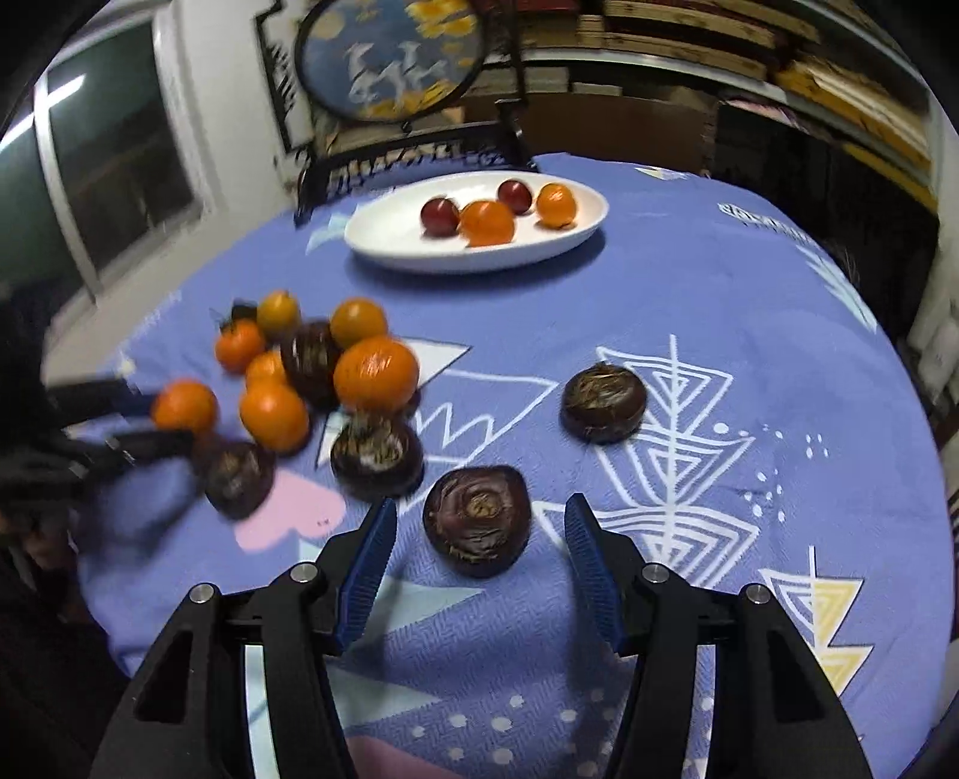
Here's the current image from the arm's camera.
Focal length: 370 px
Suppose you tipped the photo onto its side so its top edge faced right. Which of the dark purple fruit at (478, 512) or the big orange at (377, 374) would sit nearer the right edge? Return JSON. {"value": "the big orange"}
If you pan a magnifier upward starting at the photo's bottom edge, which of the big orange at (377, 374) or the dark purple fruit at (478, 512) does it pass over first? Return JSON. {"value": "the dark purple fruit"}
